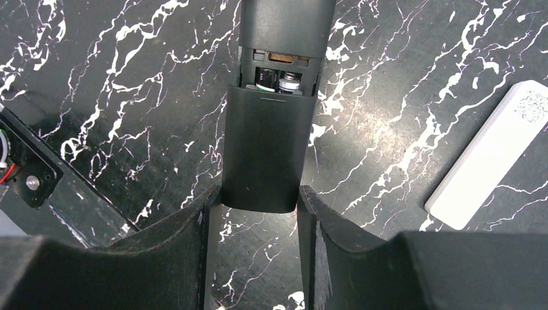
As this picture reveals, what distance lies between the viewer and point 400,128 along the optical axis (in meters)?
0.291

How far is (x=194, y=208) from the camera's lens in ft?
0.357

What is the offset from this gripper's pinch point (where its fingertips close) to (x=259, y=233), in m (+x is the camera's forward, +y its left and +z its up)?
(0.182, 0.010, -0.072)

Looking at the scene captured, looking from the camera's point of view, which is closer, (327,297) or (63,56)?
(327,297)

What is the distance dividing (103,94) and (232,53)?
0.582 feet

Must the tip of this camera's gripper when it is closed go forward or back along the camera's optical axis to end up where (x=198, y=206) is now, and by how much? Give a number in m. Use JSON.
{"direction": "back", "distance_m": 0.040}

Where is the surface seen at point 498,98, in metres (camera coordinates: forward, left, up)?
(0.271, -0.219, 0.058)

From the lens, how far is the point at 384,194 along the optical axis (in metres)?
0.301

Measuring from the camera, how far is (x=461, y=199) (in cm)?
26.7

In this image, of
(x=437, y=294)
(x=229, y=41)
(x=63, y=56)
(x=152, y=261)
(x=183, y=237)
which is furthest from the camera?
(x=63, y=56)

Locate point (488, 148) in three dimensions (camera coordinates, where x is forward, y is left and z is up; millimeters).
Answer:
(258, -200, 9)

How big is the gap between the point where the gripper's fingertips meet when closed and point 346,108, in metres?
0.185

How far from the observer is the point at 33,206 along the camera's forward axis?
15.27 inches

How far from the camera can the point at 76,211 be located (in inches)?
15.02

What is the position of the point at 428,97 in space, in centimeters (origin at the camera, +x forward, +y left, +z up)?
(28.3, -15.6, 6.2)

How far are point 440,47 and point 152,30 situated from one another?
31.8cm

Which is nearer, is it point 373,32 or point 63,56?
point 373,32

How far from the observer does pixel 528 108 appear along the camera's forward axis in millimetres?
249

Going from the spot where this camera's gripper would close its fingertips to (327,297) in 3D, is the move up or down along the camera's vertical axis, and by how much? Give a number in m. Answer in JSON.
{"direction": "down", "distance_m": 0.021}

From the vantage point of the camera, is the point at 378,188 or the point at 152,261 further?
the point at 378,188

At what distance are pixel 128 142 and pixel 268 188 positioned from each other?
0.931ft

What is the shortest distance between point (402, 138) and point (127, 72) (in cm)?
33.0

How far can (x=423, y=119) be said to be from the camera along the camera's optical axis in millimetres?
286

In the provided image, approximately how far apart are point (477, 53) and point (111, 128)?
42.0cm

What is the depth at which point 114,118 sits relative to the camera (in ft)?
1.157

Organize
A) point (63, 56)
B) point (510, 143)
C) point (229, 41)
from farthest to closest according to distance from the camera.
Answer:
1. point (63, 56)
2. point (229, 41)
3. point (510, 143)

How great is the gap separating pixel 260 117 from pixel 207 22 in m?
0.248
